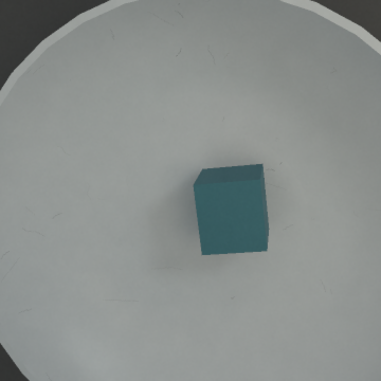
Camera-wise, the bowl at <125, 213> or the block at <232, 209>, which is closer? the block
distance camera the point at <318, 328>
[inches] about 10.5 in
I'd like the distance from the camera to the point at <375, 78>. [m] about 0.218 m
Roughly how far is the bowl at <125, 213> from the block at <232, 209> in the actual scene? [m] about 0.057 m
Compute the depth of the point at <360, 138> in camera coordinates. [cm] about 23.9 cm
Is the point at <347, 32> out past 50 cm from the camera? no
